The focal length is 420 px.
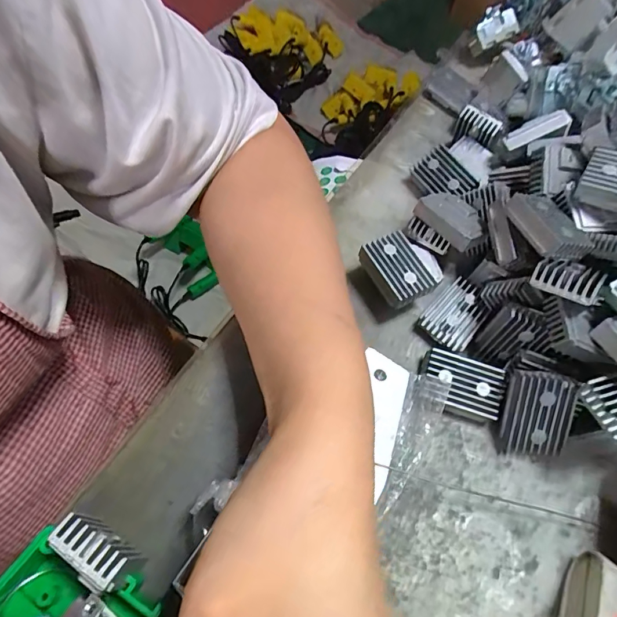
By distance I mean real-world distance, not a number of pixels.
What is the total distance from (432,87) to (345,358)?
12.44 inches

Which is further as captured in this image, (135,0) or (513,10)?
(513,10)

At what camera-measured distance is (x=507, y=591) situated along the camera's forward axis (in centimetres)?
21.4

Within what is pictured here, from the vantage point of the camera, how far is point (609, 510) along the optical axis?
0.782 ft

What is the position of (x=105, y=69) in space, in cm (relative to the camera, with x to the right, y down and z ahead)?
(-8.9, -10.4, 18.5)

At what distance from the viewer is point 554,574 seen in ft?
0.72

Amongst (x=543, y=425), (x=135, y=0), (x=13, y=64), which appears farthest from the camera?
(x=543, y=425)

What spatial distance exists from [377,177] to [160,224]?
0.17 metres

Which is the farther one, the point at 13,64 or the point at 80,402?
the point at 80,402

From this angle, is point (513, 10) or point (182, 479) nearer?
point (182, 479)

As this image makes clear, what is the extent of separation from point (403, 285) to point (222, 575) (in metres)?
0.18

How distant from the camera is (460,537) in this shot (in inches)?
8.79

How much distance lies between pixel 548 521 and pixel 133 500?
0.22m

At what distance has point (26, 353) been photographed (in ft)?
0.74

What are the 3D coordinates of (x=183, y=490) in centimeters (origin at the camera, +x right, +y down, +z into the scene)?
(-6.5, 9.4, 21.8)

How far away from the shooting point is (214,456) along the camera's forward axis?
0.23m

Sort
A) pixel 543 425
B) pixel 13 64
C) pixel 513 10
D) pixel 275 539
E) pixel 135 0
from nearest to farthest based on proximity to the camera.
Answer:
pixel 275 539 → pixel 13 64 → pixel 135 0 → pixel 543 425 → pixel 513 10

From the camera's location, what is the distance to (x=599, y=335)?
21.4 centimetres

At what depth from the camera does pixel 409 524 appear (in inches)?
8.79

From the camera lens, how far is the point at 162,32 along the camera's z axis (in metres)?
0.20

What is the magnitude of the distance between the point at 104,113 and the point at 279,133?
0.10 meters

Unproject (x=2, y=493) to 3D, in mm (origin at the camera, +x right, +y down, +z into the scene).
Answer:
(-202, 122, 278)

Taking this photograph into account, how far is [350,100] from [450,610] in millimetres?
1451
